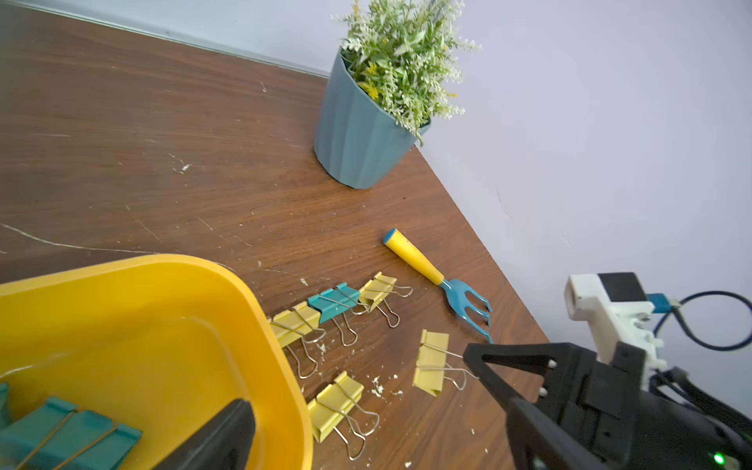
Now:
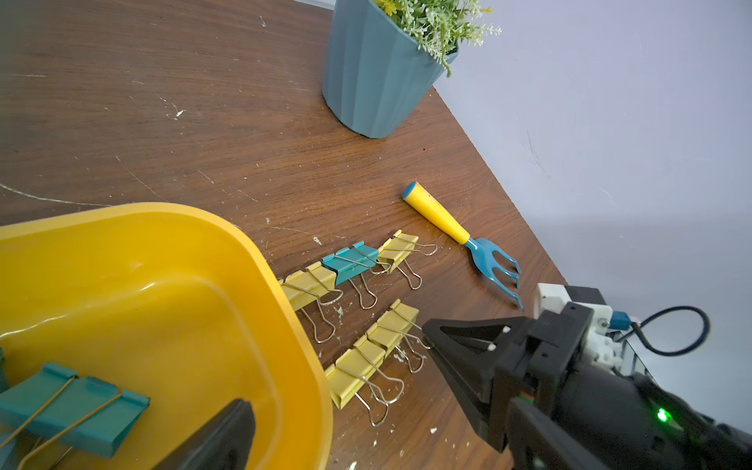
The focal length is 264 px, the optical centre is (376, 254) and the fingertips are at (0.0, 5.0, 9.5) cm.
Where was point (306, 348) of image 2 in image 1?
[290, 382]
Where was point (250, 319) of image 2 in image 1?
[239, 356]
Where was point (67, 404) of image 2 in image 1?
[67, 437]
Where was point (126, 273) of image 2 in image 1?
[128, 314]
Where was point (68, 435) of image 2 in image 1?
[67, 466]
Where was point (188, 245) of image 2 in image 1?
[189, 289]
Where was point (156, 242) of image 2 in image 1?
[160, 287]
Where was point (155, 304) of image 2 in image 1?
[152, 342]
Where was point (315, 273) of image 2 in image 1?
[301, 312]
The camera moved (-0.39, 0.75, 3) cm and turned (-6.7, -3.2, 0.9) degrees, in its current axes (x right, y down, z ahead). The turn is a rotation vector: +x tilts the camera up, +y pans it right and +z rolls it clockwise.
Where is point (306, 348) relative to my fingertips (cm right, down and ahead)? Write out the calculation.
In image 1: (290, 382)
Lens distortion: small
Without the rotation = (290, 382) rotated by (6.7, 3.2, -0.9) degrees = (311, 345)
Parallax in x = 311 - 306 = 5 px, too small to triangulate
Estimated depth ~ 14.4 cm
Right of the camera ~ -3.8 cm
Down from the camera ~ 4.8 cm
From the fingertips = (right, down, depth) - fingertips = (-3.8, 4.8, 14.4) - (0.0, 5.0, 9.5) = (-3.8, -0.2, 4.9) cm
Would the fingertips close on that exact spot? no
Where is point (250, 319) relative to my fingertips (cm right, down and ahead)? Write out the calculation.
In image 1: (239, 356)
Lens distortion: small
Without the rotation = (239, 356) rotated by (6.7, 3.2, -0.9) degrees = (263, 322)
Parallax in x = 263 - 250 = 13 px
Pixels from centre = 263 - 376 = -113 px
Depth = (focal length * move right - pixels from centre * move ahead) / parallax = (264 * (-0.39) - (-113) * 3) / 13 = (-102.96 - (-339)) / 13 = 236.04 / 13 = 18.2 cm
Right of the camera ~ -8.7 cm
Down from the camera ~ 4.2 cm
From the fingertips = (right, down, depth) - fingertips = (-8.7, 4.2, 18.2) - (0.0, 5.0, 9.5) = (-8.7, -0.8, 8.7) cm
Would the fingertips close on that exact spot? no
